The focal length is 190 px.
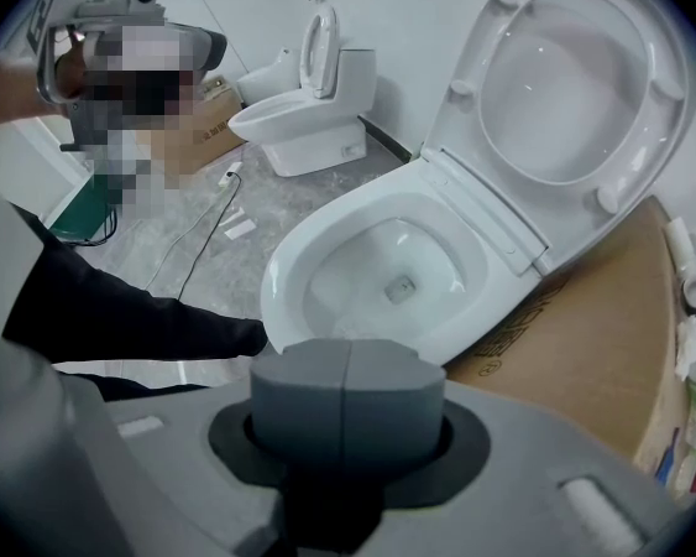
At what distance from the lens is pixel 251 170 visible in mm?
1100

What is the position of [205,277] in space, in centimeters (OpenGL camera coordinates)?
(-72.2, 0.3, -81.0)

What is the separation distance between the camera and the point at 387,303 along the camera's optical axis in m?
0.555

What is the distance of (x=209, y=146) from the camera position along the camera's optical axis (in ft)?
3.700

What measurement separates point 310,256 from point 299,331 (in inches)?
5.62

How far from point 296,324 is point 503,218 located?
42.5 centimetres

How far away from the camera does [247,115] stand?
2.387 ft

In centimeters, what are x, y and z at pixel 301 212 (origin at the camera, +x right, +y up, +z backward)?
(-24.1, 34.1, -91.3)

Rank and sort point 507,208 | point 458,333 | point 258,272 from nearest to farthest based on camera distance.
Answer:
point 458,333
point 507,208
point 258,272

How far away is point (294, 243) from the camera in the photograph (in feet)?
1.068

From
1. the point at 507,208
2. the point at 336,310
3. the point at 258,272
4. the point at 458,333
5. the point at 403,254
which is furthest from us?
the point at 258,272

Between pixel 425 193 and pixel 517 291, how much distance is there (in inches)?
10.37

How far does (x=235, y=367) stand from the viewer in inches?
26.13

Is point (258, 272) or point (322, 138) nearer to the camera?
point (258, 272)

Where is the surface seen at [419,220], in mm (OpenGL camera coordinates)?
(173, 139, -425)

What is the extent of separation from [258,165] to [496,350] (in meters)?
1.521

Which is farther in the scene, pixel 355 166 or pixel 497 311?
pixel 355 166

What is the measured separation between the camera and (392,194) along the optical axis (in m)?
0.367

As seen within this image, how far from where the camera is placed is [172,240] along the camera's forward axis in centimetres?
94.1

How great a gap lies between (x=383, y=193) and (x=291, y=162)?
87.1 centimetres

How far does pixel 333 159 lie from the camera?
3.321 feet

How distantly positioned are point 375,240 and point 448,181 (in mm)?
217
